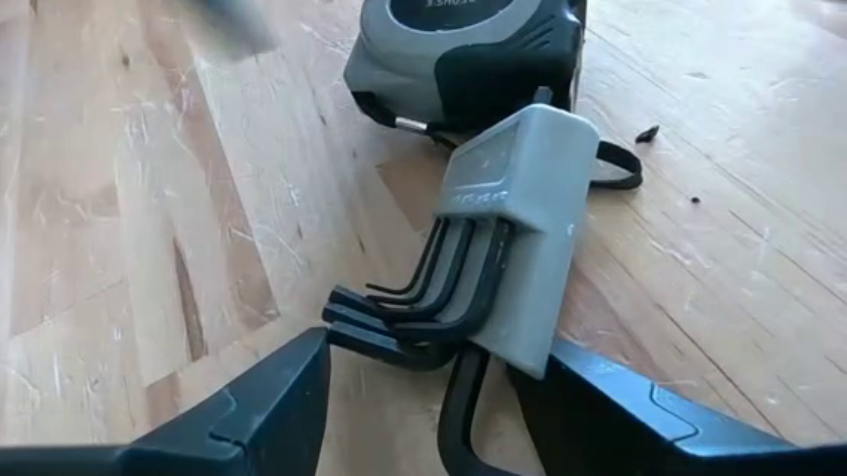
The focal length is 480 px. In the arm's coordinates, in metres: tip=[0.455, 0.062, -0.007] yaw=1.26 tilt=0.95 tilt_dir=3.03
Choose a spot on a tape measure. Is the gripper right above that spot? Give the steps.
Tape measure: pixel (468, 48)
Where the gripper would land: (426, 344)
Gap right in the image ≈ 0.018 m
Gap up in the image ≈ 0.058 m
Image right, in the arm's axes = (cos(yaw), sin(yaw)) = (cos(1.26), sin(1.26)) = (0.306, 0.952)
Image up, in the arm's axes = (-sin(yaw), cos(yaw)) = (-0.952, 0.306)
Move = gap right · image right + gap up · image up = 0.018 · (0.306, 0.952) + 0.058 · (-0.952, 0.306) = (-0.050, 0.035) m
Goal = tip + move = (0.455, 0.062) + (-0.050, 0.035) = (0.405, 0.097) m
Distance to move = √((-0.050)² + 0.035²) = 0.061 m
Lined up (within 0.02 m)? 0.061 ≥ 0.02, so no
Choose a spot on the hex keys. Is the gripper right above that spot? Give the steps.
Hex keys: pixel (492, 277)
Where the gripper would land: (426, 344)
Gap right in the image ≈ 0.017 m
Gap up in the image ≈ 0.003 m
Image right, in the arm's axes = (cos(yaw), sin(yaw)) = (cos(1.26), sin(1.26)) = (0.306, 0.952)
Image up, in the arm's axes = (-sin(yaw), cos(yaw)) = (-0.952, 0.306)
Move = gap right · image right + gap up · image up = 0.017 · (0.306, 0.952) + 0.003 · (-0.952, 0.306) = (0.002, 0.017) m
Goal = tip + move = (0.455, 0.062) + (0.002, 0.017) = (0.457, 0.079) m
Distance to move = √(0.002² + 0.017²) = 0.017 m
Lined up (within 0.02 m)? 0.017 < 0.02, so yes
